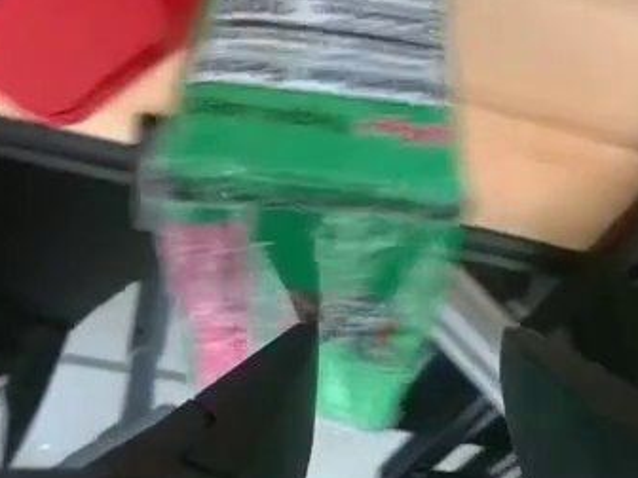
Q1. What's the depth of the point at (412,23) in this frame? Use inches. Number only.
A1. 3.7

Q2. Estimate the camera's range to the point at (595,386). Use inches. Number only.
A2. 3.0

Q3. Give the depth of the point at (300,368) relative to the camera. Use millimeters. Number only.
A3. 89

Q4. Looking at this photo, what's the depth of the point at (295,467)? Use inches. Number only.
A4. 3.4

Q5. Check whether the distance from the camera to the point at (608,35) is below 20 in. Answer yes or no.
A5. yes

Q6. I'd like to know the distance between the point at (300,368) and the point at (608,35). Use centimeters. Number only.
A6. 15.5

